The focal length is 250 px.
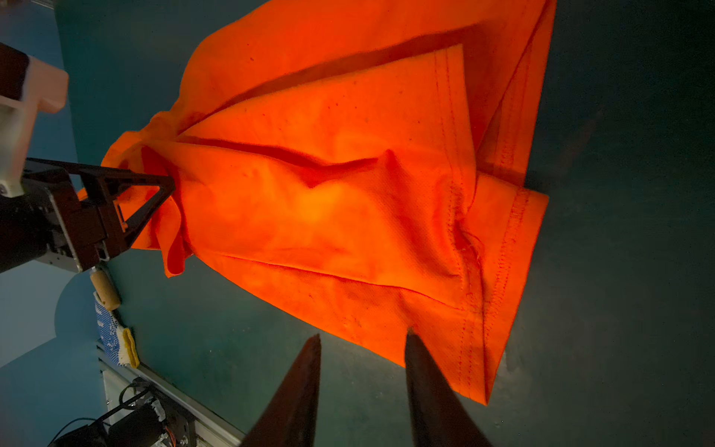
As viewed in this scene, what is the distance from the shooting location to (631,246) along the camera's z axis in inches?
5.53

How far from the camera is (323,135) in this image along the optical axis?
187mm

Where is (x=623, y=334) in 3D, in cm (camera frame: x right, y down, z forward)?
(15.5, 6.8, 14.6)

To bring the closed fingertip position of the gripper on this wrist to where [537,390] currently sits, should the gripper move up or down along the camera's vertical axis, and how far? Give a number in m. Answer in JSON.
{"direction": "down", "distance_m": 0.065}

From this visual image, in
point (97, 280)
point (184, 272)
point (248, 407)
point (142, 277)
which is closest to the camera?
point (248, 407)

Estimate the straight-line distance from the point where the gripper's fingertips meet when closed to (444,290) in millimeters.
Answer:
93

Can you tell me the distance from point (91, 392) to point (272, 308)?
721mm

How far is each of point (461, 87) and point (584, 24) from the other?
7.9 centimetres

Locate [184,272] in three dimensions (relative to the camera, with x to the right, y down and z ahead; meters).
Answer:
(-0.256, 0.087, 0.369)

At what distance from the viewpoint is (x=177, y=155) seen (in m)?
0.26

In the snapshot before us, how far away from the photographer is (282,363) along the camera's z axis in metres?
0.29

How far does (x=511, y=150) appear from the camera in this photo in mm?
160

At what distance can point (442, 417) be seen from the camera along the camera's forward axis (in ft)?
0.20

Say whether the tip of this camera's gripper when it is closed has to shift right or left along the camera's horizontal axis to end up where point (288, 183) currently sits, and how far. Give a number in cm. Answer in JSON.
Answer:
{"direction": "left", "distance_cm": 5.5}

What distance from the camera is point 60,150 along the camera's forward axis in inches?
20.68

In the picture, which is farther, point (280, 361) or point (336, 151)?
point (280, 361)

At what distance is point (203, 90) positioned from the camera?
26.8 centimetres

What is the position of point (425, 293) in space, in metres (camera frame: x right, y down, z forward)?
(0.046, 0.055, 0.174)

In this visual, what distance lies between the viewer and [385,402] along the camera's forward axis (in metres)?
0.23

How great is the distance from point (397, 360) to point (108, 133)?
0.58 metres

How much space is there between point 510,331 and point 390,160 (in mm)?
131

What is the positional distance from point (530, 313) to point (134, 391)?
699 mm

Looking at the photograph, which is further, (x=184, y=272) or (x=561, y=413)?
(x=184, y=272)

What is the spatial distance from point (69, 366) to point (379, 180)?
34.37 inches

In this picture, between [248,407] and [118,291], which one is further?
[118,291]

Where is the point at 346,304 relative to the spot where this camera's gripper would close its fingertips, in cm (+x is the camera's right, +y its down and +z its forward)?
(-0.9, 2.3, 11.2)

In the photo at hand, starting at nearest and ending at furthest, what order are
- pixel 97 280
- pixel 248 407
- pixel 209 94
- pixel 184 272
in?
pixel 209 94
pixel 248 407
pixel 184 272
pixel 97 280
